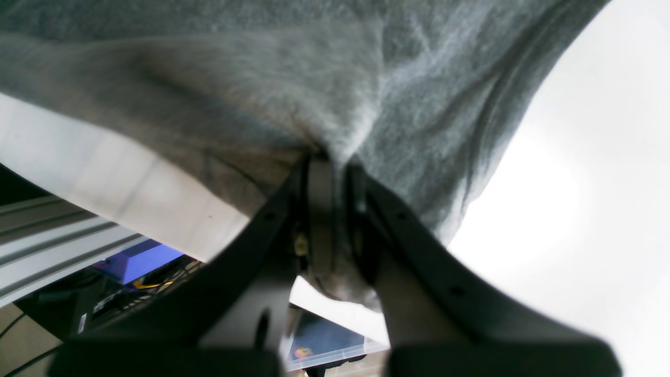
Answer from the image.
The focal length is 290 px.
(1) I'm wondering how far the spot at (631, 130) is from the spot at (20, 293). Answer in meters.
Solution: Roughly 0.464 m.
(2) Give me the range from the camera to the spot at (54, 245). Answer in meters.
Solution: 0.245 m.
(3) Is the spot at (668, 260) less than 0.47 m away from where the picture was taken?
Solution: yes
